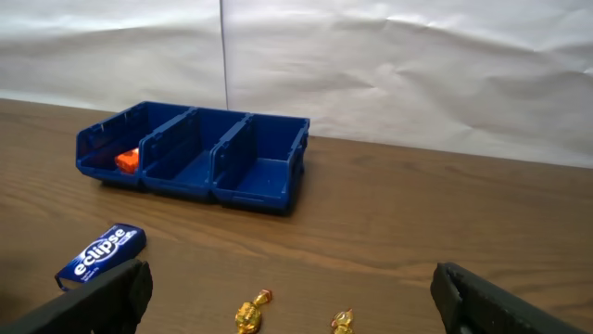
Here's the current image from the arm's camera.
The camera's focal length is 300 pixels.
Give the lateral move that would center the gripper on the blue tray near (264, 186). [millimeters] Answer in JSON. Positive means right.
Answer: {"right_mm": -50}
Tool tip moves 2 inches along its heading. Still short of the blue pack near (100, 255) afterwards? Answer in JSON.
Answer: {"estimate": true}
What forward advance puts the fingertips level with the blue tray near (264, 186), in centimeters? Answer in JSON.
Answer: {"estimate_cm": 30}
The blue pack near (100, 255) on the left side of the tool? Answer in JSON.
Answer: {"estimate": true}
